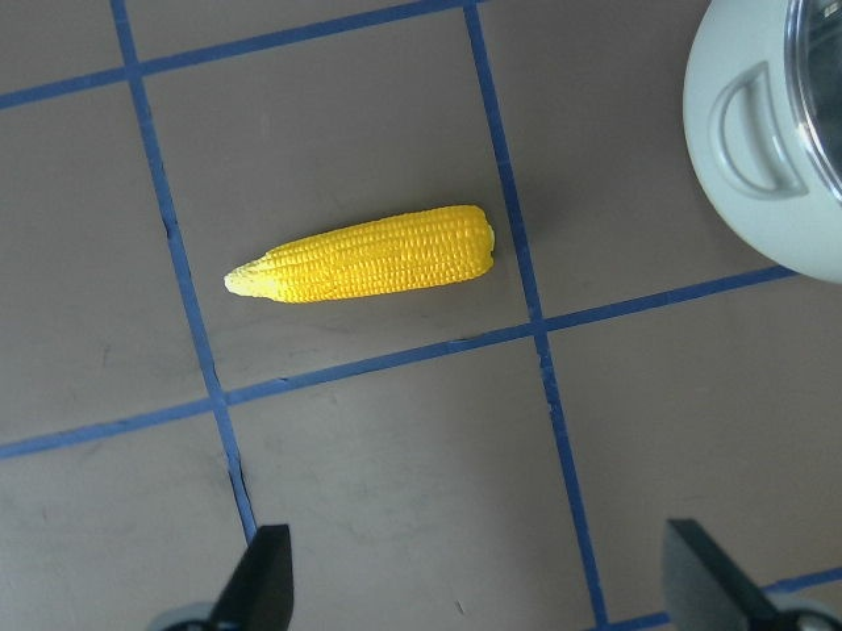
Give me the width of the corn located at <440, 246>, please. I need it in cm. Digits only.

4.6

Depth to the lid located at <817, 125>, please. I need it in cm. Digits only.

30.6

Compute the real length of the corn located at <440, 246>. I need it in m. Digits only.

0.181

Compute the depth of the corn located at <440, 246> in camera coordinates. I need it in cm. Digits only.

39.2

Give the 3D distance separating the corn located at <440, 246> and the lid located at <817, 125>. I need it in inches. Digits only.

8.4

